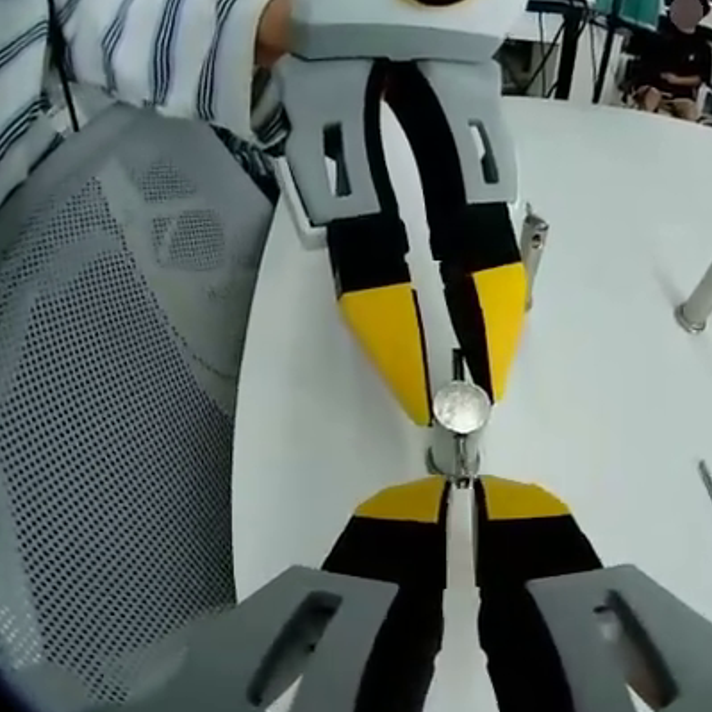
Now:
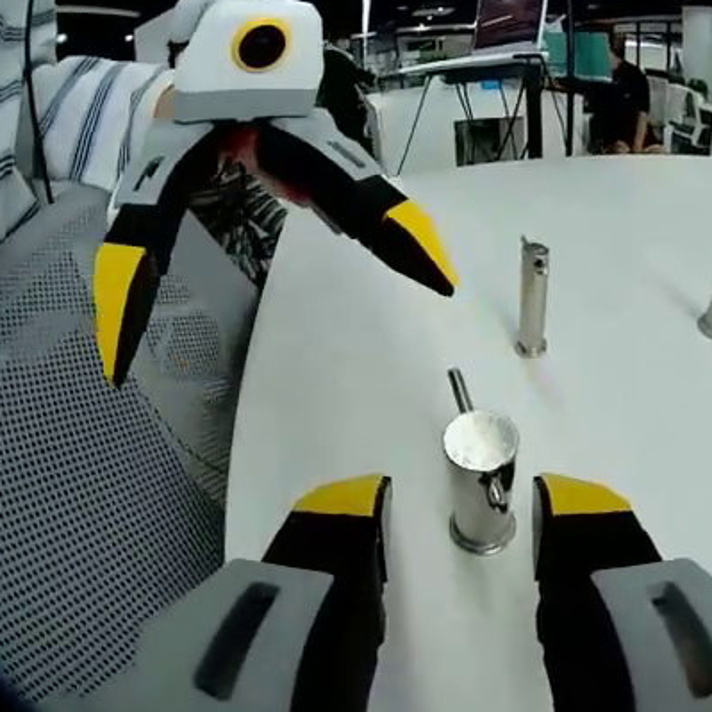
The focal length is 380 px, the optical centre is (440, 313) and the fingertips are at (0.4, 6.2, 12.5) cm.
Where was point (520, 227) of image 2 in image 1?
[530, 180]
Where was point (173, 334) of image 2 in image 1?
[177, 232]
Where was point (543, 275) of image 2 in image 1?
[538, 249]
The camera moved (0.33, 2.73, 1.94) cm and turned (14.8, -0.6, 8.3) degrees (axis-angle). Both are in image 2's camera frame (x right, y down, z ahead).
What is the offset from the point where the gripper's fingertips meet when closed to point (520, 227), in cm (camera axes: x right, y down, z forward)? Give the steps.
Match in image 1: (530, 180)
Lens distortion: too large to triangulate
Depth ≈ 34.4 cm
Right of the camera ≈ 7.5 cm
Down from the camera ≈ -8.0 cm
Offset = (right, down, depth) − fingertips = (7.5, -8.0, 34.4) − (0.4, 6.2, 12.5) = (7.1, -14.2, 21.9) cm
Between the fingers? no
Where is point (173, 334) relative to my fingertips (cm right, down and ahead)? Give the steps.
Match in image 1: (177, 232)
Lens distortion: too large to triangulate
Depth ≈ 20.6 cm
Right of the camera ≈ -17.7 cm
Down from the camera ≈ 1.4 cm
Offset = (right, down, depth) − fingertips = (-17.7, 1.4, 20.6) − (0.4, 6.2, 12.5) = (-18.1, -4.8, 8.1) cm
Between the fingers? no
